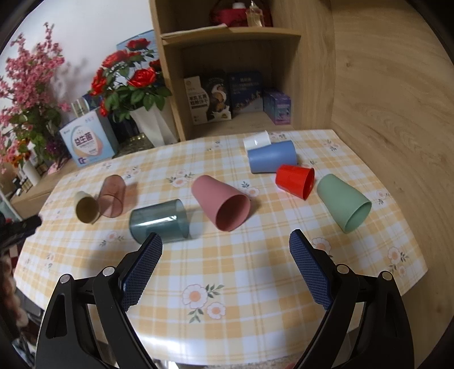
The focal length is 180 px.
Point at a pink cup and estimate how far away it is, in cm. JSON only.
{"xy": [218, 192], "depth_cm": 27.7}
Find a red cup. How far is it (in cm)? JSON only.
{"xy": [294, 180], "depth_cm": 30.9}
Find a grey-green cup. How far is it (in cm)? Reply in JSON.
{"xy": [349, 206], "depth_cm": 22.9}
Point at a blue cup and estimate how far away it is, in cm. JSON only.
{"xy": [265, 159], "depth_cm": 36.7}
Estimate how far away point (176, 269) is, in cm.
25.5
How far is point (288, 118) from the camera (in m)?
0.63
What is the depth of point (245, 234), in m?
0.29
